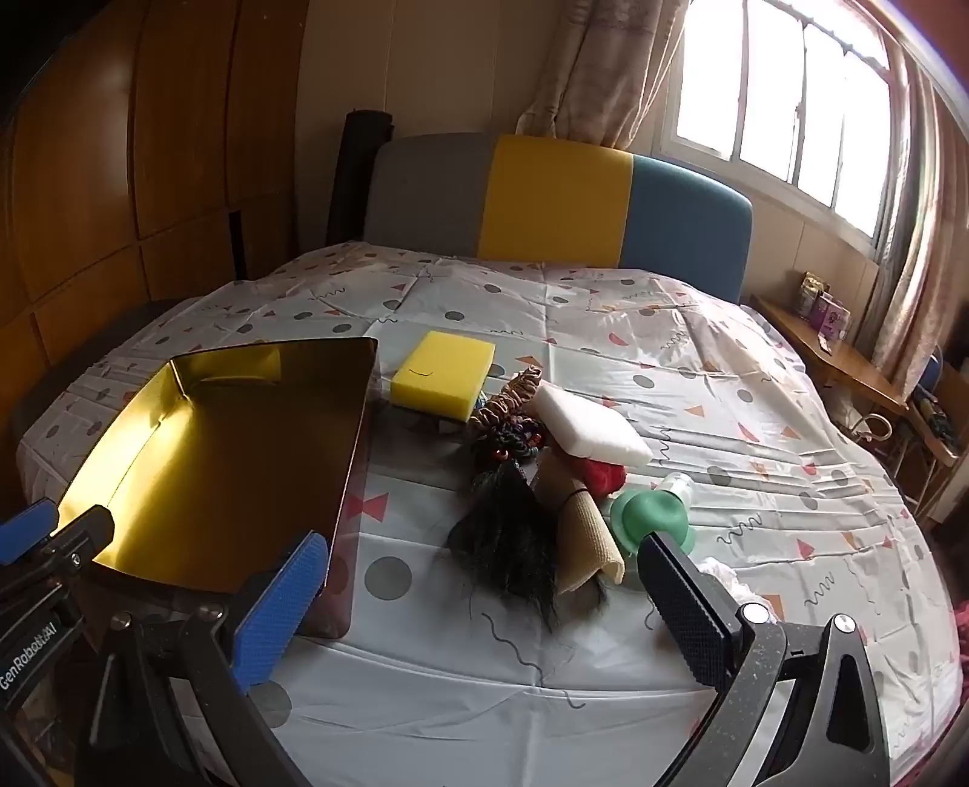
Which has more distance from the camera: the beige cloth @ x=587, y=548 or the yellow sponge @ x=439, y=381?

yellow sponge

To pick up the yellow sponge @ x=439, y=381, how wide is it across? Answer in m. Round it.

0.07

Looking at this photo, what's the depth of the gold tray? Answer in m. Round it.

0.29

